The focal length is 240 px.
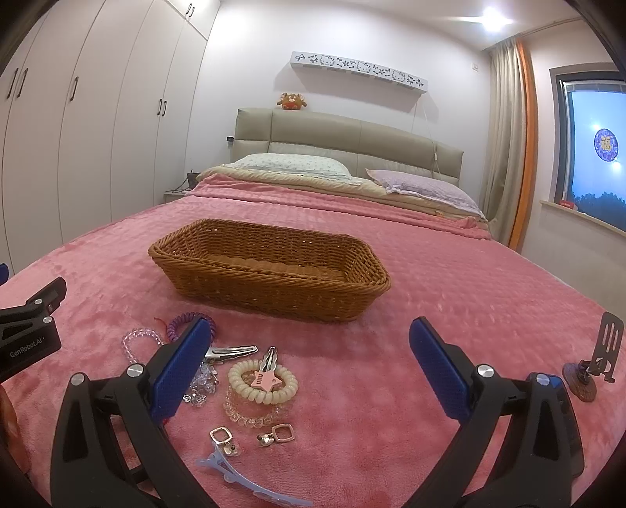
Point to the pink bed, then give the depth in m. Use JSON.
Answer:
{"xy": [450, 281], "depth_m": 0.440}

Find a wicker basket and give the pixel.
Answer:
(270, 269)

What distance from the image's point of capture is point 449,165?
1682 mm

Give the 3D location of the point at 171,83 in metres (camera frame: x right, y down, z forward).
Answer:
(-1.055, -1.289, 1.236)

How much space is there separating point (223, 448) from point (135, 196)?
1674 mm

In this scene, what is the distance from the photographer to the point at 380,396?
176mm

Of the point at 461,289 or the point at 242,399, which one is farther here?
the point at 461,289

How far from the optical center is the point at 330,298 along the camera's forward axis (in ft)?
0.811

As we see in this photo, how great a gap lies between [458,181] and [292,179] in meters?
1.460

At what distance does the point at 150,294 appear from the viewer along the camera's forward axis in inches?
10.18

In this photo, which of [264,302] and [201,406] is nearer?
[201,406]

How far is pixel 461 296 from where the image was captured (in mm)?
377

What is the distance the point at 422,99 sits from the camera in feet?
5.412

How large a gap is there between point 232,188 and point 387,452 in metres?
1.179

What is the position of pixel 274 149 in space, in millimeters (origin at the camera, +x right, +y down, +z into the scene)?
(-270, -761, 1629)

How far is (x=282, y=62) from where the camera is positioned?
1556mm

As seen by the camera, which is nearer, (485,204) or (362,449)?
(362,449)

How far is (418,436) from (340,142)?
179.2cm

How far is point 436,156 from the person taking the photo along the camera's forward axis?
5.448 feet
